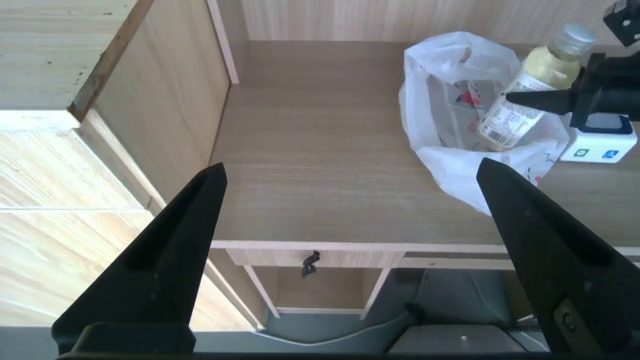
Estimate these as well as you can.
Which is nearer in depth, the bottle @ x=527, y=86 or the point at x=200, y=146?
bottle @ x=527, y=86
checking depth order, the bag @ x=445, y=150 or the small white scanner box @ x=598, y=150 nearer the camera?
bag
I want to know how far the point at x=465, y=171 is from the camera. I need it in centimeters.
42.7
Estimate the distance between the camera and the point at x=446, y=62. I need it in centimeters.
56.2
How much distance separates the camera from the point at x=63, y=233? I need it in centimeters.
42.9
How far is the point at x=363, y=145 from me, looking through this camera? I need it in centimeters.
55.9
